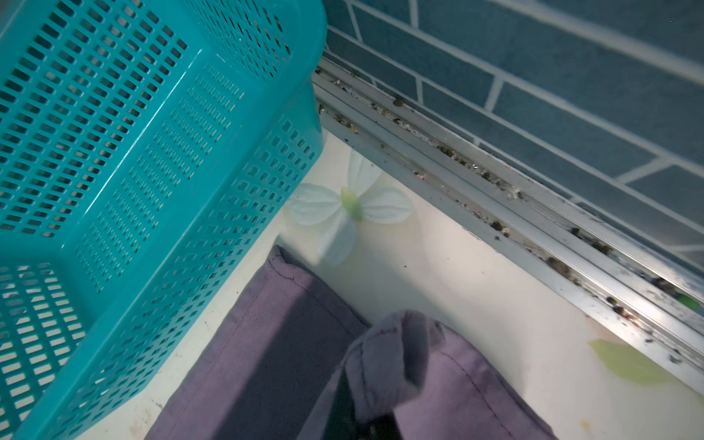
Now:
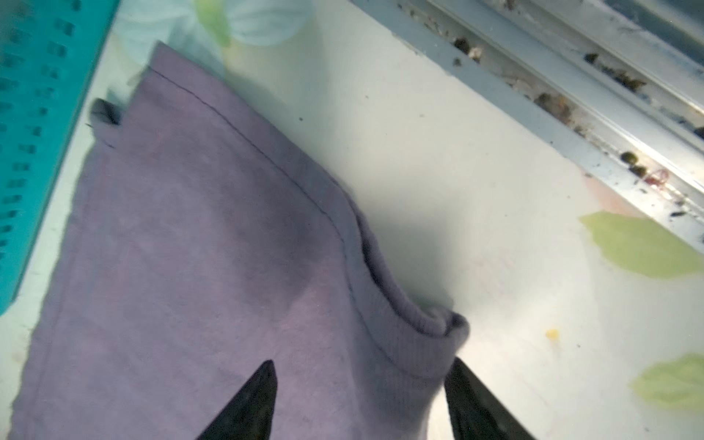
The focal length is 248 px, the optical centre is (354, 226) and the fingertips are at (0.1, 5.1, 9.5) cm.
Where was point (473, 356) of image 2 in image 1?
out of view
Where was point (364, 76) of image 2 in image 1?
[445, 246]
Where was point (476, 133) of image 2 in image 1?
[515, 284]
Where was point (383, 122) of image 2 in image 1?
[458, 273]
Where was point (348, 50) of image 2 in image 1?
[435, 231]
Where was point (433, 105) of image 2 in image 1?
[487, 265]
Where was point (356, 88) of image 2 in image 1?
[441, 253]
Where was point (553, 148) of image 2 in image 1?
[562, 295]
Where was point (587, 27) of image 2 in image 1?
[569, 215]
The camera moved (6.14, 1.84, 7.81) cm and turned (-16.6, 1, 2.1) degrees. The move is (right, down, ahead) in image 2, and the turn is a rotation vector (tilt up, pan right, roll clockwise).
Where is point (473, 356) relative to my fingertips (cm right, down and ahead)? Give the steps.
Same point in image 1: out of view, so can't triangulate
Depth ≈ 11.1 cm
Right of the camera ≈ 5.3 cm
Down from the camera ≈ 5.4 cm
From the fingertips = (right, down, depth) - fingertips = (5.3, 5.4, 11.1) - (0.1, 5.1, 9.5) = (5.2, 0.3, 1.6) cm
Between the fingers? no
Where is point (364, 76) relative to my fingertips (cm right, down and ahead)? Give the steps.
Same point in image 1: (445, 246)
Lens distortion: small, but non-square pixels can throw off triangulation
Depth ≈ 10.8 cm
Right of the camera ≈ 0.4 cm
Down from the camera ≈ -6.1 cm
From the fingertips = (right, down, depth) - fingertips = (0.4, -6.1, 10.8) - (0.1, 5.1, 9.5) = (0.3, -11.2, 1.3) cm
Between the fingers? no
